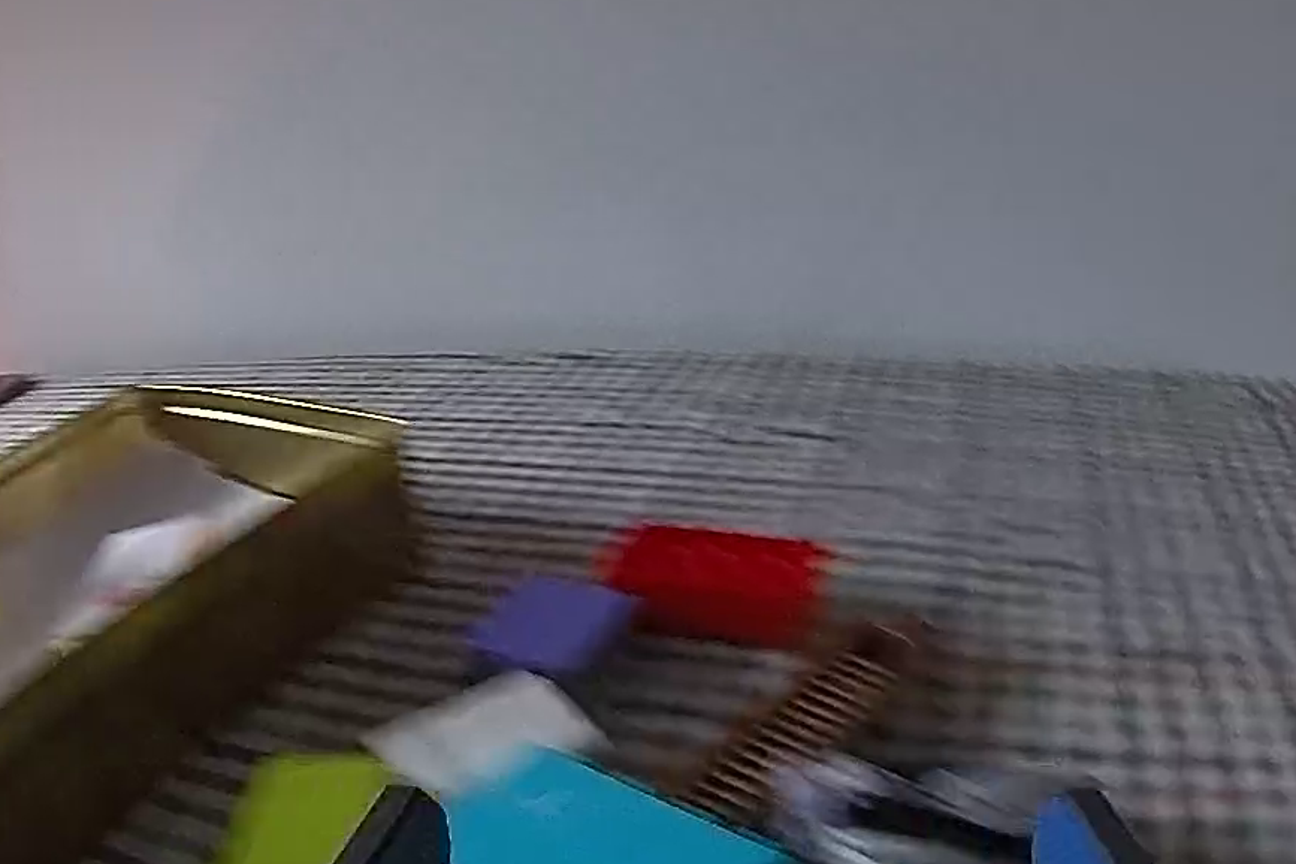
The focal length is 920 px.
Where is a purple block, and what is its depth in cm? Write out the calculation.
Position in the image: (556, 624)
Opposite edges: (476, 622), (624, 634)
Apparent span = √((624 − 476)² + (634 − 622)²) = 148 px
Real span ≈ 4.3 cm
Depth = focal length × real span ÷ apparent span = 920 × 4.3 ÷ 148 = 26.7 cm
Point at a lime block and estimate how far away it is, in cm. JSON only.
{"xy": [302, 818], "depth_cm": 17.1}
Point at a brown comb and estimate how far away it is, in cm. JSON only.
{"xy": [818, 706], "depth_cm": 23.3}
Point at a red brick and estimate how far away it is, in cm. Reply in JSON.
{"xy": [721, 579], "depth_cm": 26.9}
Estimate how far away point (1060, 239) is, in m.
0.454
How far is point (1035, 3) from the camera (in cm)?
39.4
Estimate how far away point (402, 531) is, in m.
0.305
